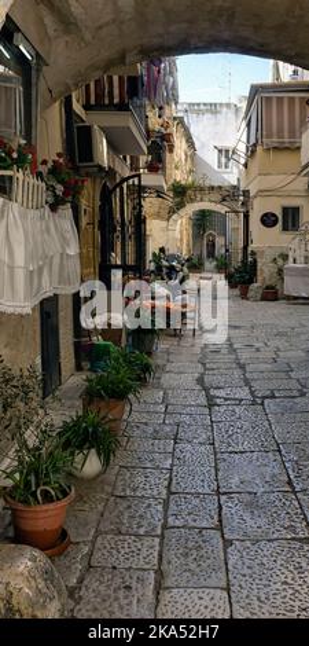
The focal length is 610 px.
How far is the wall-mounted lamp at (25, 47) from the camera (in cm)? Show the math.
Edge pixels: (13, 34), (35, 60)
Physical size: about 25.5 cm
Apparent size = sqrt((35 - 13)^2 + (60 - 34)^2) = 34 px
Depth = focal length * physical size / apparent size = 610 * 25.5 / 34 = 457.5 cm
